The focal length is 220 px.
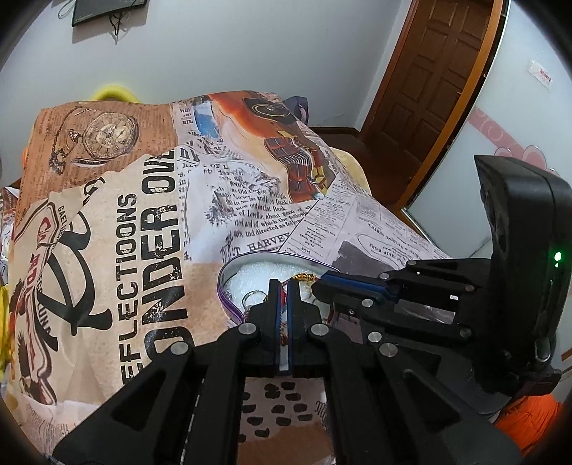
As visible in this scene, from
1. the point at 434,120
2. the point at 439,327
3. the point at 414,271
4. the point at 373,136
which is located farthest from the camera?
the point at 373,136

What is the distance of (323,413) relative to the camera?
0.121 m

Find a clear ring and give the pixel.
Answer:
(255, 297)

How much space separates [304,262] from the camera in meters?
0.184

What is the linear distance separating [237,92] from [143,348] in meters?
0.683

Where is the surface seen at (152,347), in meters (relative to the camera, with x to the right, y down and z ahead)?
(-0.099, 0.086, 0.123)

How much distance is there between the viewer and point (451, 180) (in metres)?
0.881

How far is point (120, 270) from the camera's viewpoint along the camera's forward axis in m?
0.157

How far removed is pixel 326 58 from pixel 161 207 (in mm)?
1641

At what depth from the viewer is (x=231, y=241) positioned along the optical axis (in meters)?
0.210

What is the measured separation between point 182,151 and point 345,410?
1.069 feet

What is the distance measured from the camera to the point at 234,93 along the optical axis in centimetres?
56.0

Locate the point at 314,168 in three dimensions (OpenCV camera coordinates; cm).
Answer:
(4.9, -10.8, 37.2)

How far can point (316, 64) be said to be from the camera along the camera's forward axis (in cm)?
123.3

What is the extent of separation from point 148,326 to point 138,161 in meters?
0.209

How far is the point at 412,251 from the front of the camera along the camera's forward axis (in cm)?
25.4

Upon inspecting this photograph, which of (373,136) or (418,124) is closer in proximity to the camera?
(418,124)

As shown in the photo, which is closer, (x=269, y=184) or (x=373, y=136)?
(x=269, y=184)
